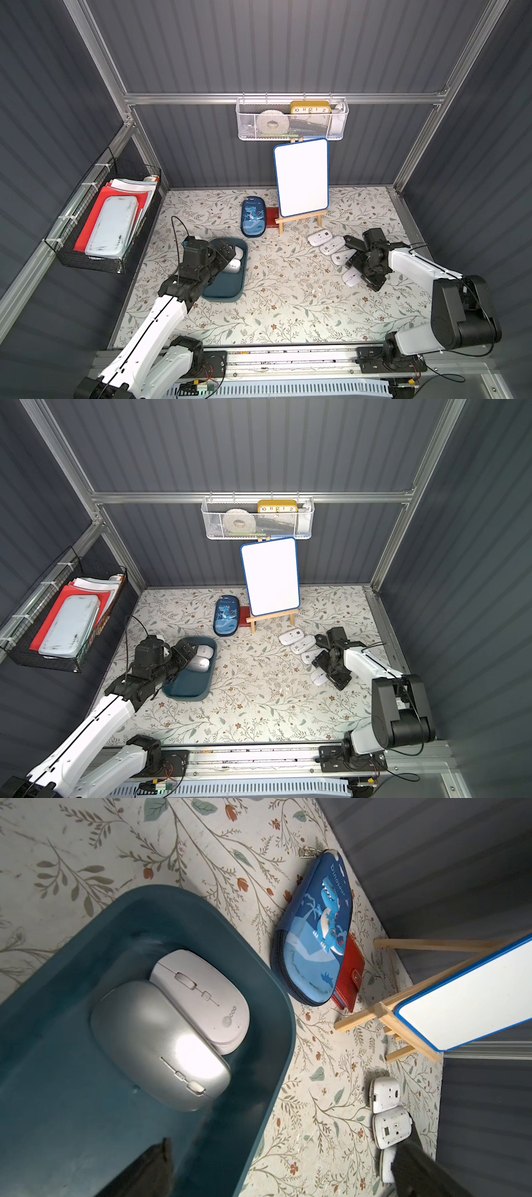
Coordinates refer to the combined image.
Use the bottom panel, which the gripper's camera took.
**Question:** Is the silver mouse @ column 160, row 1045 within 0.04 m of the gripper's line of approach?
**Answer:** no

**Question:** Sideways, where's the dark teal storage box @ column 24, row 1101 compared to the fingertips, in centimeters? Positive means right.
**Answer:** -15.5

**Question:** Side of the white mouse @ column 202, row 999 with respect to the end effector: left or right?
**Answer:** left

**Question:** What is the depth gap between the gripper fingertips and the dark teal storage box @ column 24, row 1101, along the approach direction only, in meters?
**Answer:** 0.049

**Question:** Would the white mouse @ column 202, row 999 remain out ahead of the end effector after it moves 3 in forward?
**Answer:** yes

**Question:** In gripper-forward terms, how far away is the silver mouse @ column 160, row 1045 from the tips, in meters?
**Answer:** 0.081

